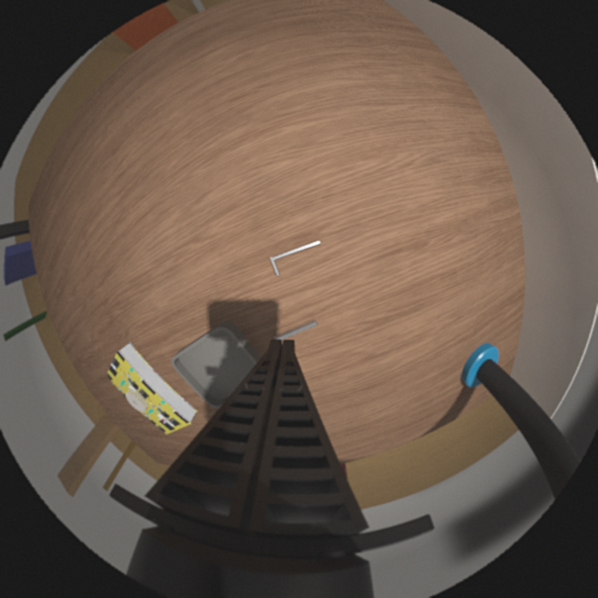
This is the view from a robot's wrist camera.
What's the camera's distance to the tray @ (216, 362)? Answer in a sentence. The tray @ (216, 362) is at a depth of 265 mm.
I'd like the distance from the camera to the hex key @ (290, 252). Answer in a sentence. The depth of the hex key @ (290, 252) is 215 mm.
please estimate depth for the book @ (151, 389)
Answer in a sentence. Seen from the camera, the book @ (151, 389) lies at a depth of 258 mm.
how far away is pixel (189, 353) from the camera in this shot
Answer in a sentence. The distance from the camera to pixel (189, 353) comes out to 264 mm.
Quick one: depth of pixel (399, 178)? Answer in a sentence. The camera is separated from pixel (399, 178) by 187 mm.
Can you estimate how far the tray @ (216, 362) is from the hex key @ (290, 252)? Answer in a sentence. A straight line from the hex key @ (290, 252) to the tray @ (216, 362) would be 187 mm long.
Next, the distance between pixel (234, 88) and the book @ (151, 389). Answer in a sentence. The straight-line distance between pixel (234, 88) and the book @ (151, 389) is 474 mm.
